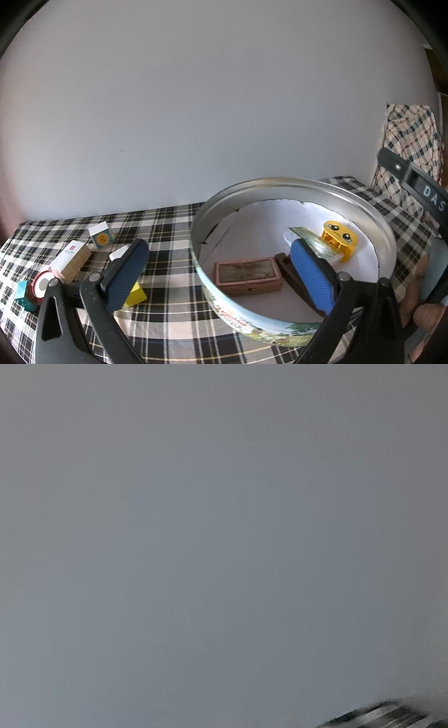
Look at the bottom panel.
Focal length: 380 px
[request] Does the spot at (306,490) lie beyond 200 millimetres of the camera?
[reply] Yes
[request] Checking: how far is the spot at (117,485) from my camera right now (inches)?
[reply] 14.2 inches
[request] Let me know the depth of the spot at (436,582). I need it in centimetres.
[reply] 46.7 centimetres
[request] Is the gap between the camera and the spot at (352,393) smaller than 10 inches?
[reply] No
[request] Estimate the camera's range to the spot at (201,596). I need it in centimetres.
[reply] 36.8 centimetres
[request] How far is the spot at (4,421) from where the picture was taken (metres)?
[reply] 0.334 metres
